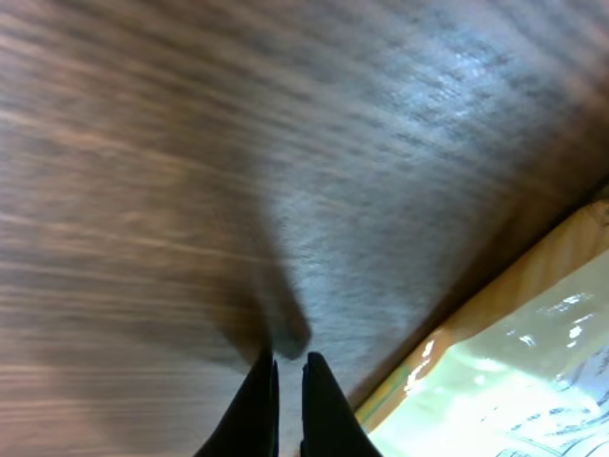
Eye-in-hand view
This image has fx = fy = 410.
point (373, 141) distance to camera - 62 millimetres
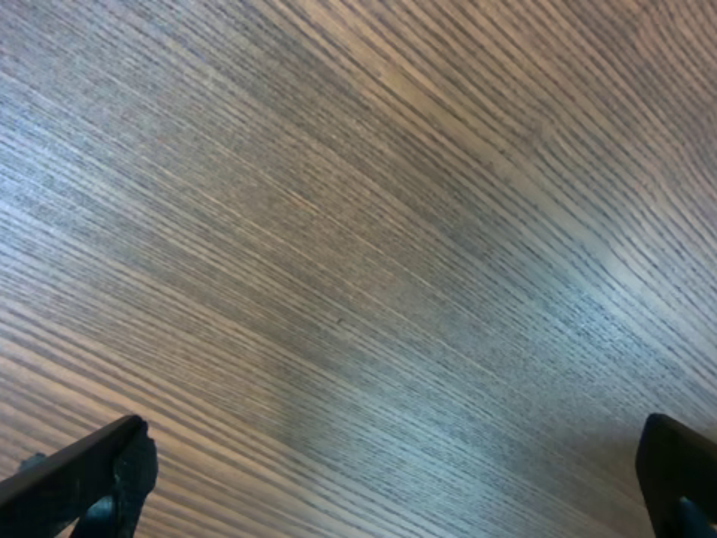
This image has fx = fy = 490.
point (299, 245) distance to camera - 153 millimetres
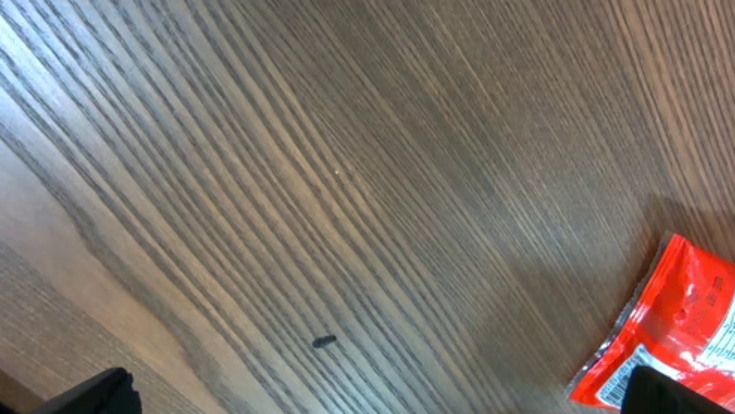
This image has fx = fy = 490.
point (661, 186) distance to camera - 217 millimetres
